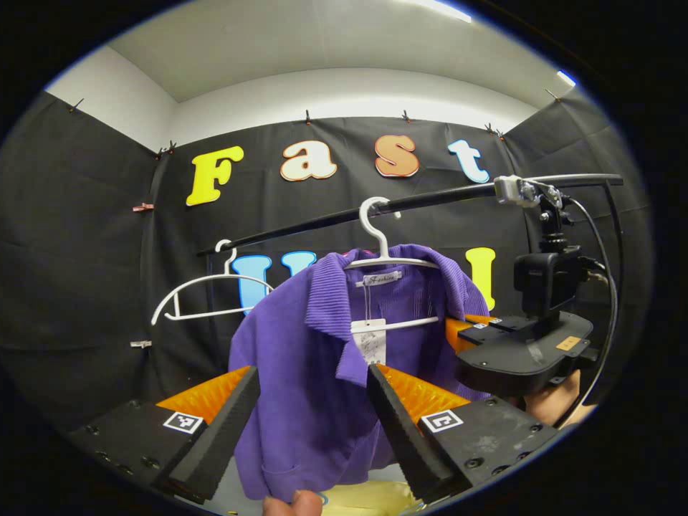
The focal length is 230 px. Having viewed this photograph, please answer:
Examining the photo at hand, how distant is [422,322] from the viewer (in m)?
0.302

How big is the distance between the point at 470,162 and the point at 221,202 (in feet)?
3.877

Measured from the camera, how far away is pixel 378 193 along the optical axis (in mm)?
887

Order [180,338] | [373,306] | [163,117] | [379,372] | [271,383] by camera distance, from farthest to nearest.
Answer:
1. [163,117]
2. [180,338]
3. [373,306]
4. [271,383]
5. [379,372]

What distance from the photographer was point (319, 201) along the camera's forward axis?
87.6 cm

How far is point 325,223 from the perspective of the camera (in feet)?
1.135

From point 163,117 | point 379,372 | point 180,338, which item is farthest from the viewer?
point 163,117

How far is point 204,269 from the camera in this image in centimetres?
82.6

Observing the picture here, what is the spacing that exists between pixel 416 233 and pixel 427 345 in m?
0.613

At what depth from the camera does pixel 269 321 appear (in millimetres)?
258

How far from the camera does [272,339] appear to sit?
25.3 cm

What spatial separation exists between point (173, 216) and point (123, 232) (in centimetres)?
27.1

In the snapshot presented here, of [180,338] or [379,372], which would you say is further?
[180,338]

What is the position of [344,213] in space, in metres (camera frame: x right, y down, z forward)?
(0.001, -0.073, 0.329)

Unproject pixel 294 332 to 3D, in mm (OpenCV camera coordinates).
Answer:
(-58, 102, 258)

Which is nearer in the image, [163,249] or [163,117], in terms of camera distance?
[163,249]

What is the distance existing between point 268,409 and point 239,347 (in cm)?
10.6

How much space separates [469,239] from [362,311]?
0.767 m

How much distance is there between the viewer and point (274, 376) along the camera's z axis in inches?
9.52

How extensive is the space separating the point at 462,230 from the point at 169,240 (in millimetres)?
1282

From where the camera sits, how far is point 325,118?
3.095 ft

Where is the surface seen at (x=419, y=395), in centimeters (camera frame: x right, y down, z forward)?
(4.4, 8.3, 9.9)

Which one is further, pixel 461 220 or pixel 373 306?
pixel 461 220
